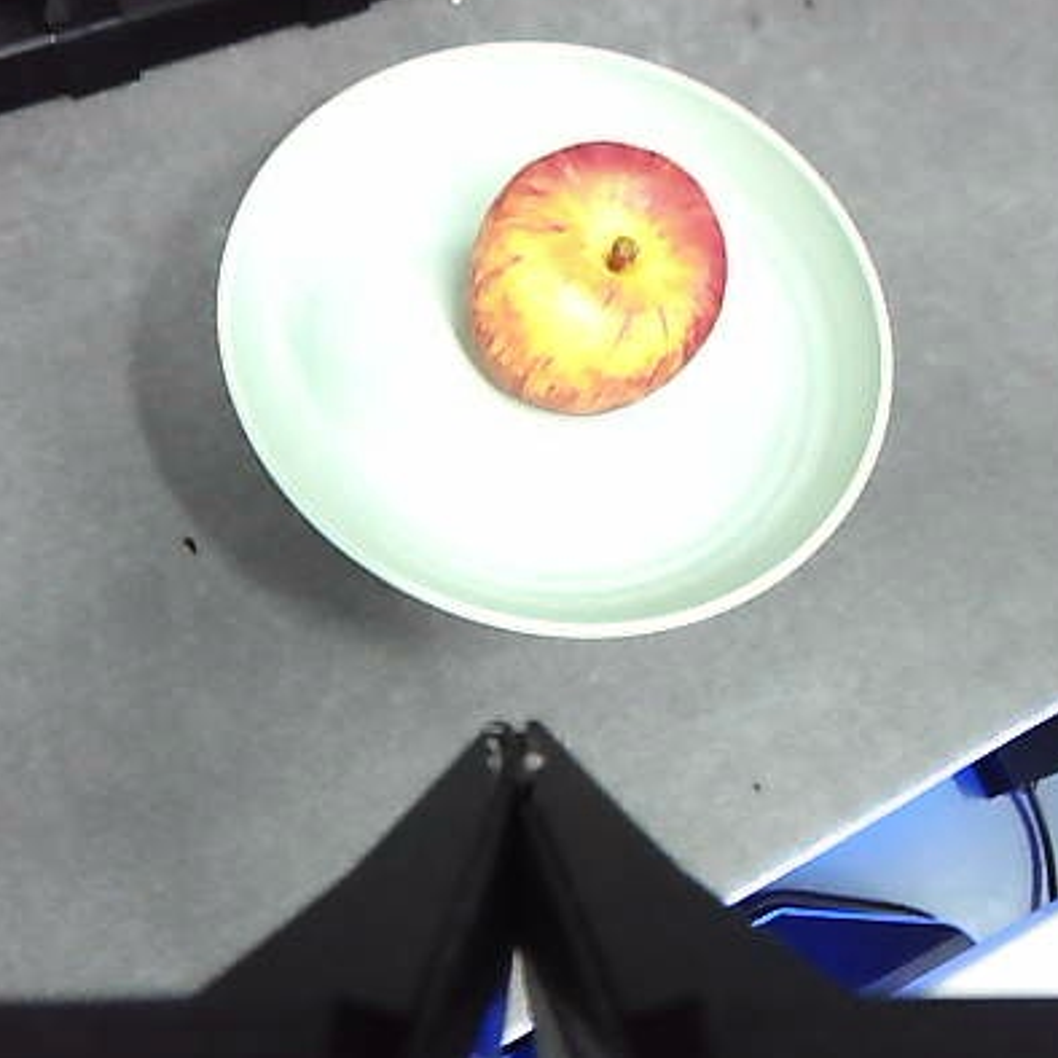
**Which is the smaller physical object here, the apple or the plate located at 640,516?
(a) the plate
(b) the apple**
(b)

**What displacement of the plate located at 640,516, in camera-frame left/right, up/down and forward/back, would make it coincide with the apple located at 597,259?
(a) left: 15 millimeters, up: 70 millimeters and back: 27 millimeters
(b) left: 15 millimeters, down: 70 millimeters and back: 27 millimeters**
(a)

